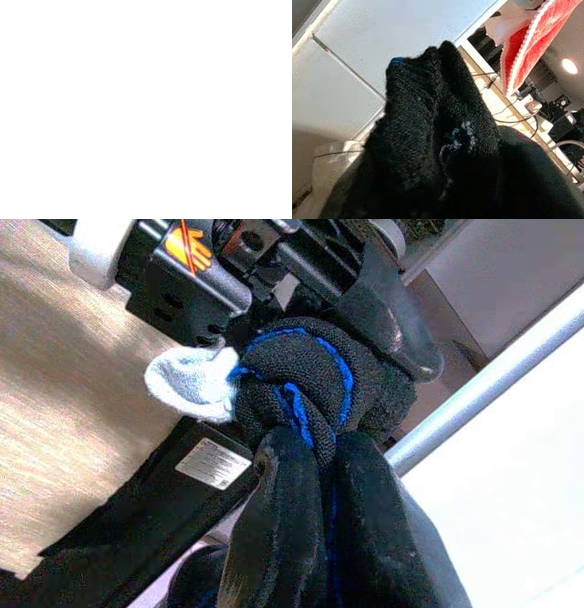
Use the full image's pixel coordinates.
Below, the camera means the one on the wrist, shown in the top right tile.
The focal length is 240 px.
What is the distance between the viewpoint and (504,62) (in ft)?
1.40

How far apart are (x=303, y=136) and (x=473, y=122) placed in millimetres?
301

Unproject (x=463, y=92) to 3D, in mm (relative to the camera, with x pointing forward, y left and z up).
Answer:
(70, -7, 5)

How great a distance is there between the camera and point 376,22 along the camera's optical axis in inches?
10.01

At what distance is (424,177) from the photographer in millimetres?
65

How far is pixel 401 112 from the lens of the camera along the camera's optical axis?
6.4 cm

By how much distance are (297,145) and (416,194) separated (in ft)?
1.00

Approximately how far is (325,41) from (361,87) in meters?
0.07

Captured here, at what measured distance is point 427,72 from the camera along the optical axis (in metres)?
0.07

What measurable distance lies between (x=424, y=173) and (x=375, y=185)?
0.044 ft

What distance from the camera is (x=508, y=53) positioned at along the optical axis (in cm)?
40.8

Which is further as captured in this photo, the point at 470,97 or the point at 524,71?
the point at 524,71

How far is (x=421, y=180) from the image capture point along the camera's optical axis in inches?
2.55

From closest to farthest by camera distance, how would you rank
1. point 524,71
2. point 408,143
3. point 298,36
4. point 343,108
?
point 408,143, point 298,36, point 343,108, point 524,71

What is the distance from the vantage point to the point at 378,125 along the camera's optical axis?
2.49 inches

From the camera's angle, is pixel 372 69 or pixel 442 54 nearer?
pixel 442 54

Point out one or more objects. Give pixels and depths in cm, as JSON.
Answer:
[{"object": "sock", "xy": [429, 121], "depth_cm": 6.7}]

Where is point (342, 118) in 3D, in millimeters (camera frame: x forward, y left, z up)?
(300, 124, -12)
